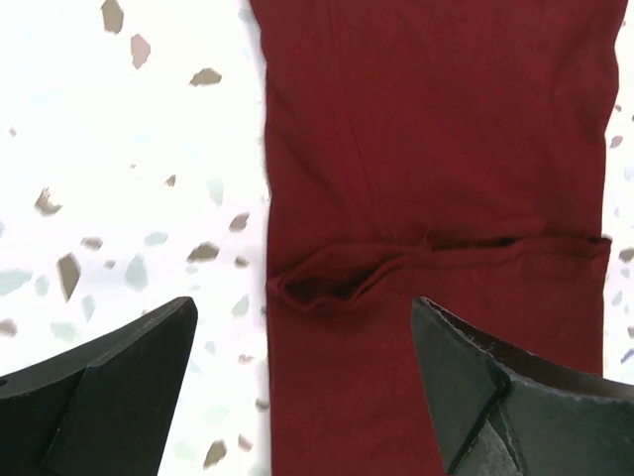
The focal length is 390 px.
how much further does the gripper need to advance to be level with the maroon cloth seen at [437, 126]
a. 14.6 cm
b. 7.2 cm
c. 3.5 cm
a.
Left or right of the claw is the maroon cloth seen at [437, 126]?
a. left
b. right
b.
